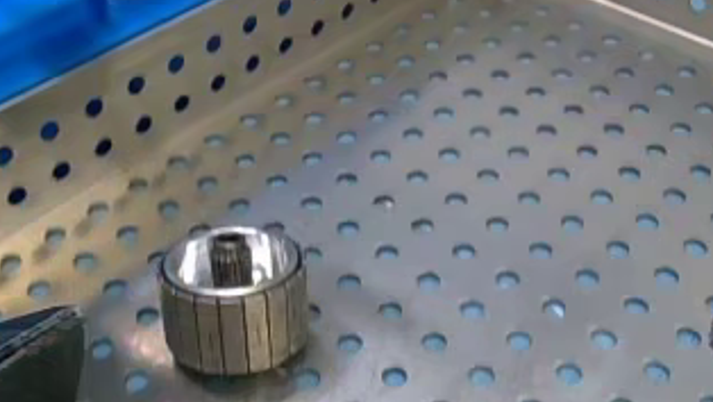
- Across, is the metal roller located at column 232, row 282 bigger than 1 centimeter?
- Yes.
